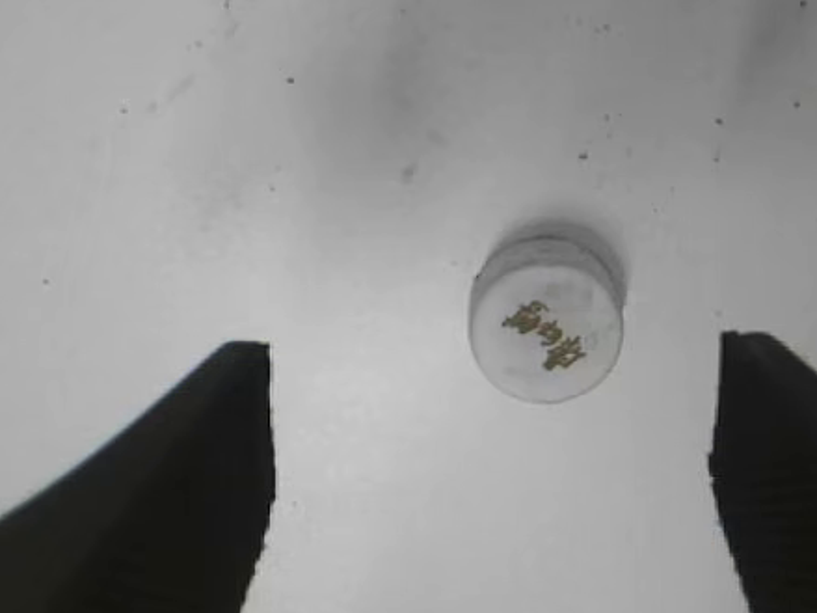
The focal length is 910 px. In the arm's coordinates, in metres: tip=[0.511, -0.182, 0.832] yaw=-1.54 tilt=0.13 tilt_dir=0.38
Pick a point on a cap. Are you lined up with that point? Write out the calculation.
Cap: at (546, 319)
Spot straight below the gripper: (504, 289)
Offset right in the picture: about 0.008 m
Offset up in the picture: about -0.005 m
Picture right, in the arm's axes = (cos(yaw), sin(yaw)) = (cos(-1.54), sin(-1.54)) = (0.031, -1.000)
Picture up, in the arm's axes = (-sin(yaw), cos(yaw)) = (1.000, 0.031)
Move = offset right * picture right + offset up * picture up = 0.008 * (0.031, -1.000) + (-0.005) * (1.000, 0.031) = (-0.005, -0.008) m
Goal = tip + move = (0.511, -0.182) + (-0.005, -0.008) = (0.506, -0.190) m
Distance to move = sqrt((-0.005)^2 + (-0.008)^2) = 0.009 m
Lined up (within 0.02 m)? 0.009 < 0.02, so yes
